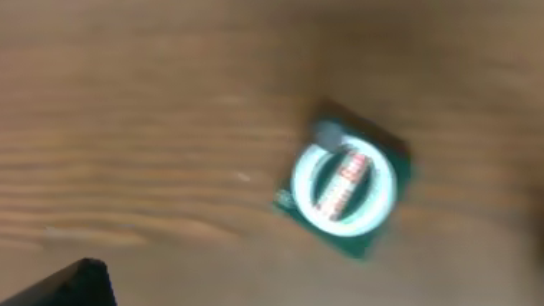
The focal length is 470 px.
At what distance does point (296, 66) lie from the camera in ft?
1.023

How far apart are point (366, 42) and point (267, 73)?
0.070m

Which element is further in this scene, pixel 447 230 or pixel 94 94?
pixel 94 94

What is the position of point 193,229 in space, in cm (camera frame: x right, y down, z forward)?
(-4.9, 4.8, 31.1)

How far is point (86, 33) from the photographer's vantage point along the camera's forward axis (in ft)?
1.151

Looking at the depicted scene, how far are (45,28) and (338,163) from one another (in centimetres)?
24.6

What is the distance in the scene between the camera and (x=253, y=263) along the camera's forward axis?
0.981ft

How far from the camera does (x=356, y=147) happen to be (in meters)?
0.270

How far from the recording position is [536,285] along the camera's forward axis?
0.260 metres

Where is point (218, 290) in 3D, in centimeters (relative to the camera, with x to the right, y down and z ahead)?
(-3.2, 8.5, 30.2)

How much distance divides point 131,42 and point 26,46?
83 millimetres

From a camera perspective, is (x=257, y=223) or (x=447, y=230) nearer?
(x=447, y=230)

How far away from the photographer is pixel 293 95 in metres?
0.309

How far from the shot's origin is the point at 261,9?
0.324 meters

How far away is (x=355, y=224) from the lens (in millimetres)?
263

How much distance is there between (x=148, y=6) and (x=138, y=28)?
0.018 meters

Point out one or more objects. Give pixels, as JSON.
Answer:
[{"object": "white ring", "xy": [343, 183]}]

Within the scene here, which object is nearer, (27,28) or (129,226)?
(129,226)
